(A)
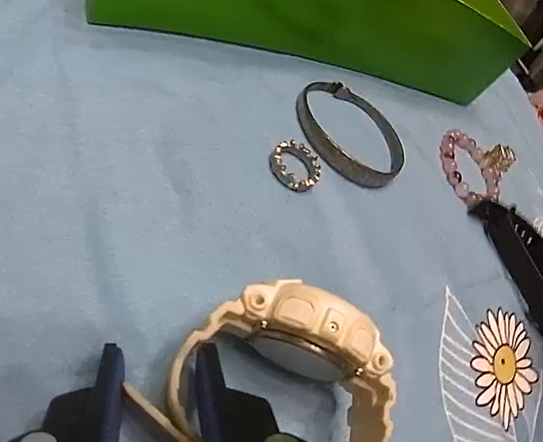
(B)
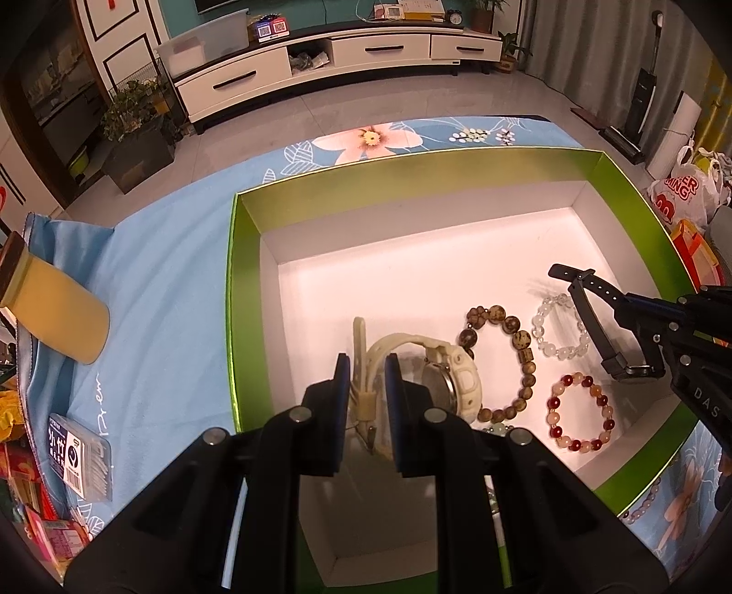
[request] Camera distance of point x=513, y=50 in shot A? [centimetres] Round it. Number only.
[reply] 27
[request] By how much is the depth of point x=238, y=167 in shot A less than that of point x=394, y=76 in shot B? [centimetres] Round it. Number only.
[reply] 118
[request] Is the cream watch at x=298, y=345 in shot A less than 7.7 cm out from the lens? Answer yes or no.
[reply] No.
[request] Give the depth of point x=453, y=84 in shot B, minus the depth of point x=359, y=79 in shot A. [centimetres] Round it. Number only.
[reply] 109
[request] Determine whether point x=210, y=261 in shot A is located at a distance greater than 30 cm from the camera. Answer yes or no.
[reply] No.
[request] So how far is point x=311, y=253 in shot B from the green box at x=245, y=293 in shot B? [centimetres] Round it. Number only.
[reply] 8
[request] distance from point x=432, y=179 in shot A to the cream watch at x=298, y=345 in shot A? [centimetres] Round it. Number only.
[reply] 16
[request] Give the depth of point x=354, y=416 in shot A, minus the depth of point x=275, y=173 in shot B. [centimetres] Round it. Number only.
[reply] -11
